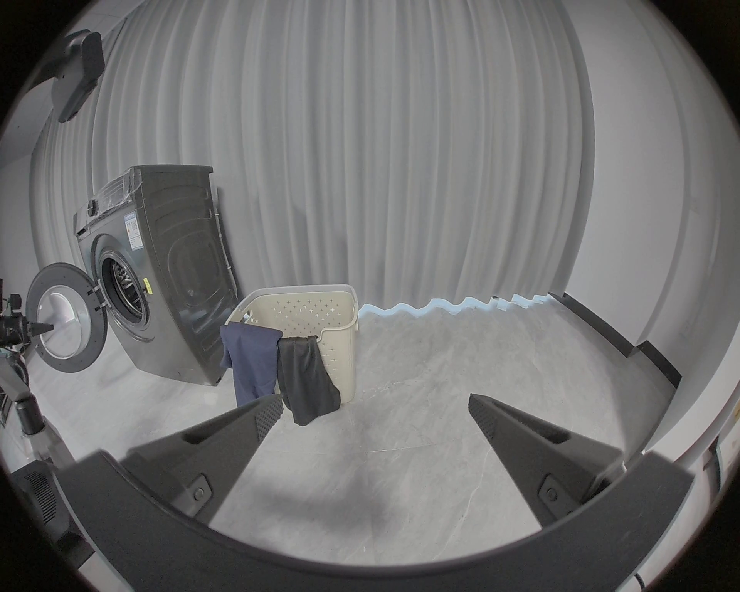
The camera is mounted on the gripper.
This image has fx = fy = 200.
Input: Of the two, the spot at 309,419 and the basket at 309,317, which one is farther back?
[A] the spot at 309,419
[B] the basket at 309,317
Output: [B]
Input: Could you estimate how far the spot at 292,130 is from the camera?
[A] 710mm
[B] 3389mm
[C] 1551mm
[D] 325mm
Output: [A]
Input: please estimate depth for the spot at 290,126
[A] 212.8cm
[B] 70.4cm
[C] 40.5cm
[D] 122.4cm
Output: [B]
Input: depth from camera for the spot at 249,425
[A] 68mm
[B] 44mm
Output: [A]
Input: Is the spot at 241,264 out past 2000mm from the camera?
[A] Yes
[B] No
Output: [B]
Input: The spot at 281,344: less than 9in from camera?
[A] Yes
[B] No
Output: [B]
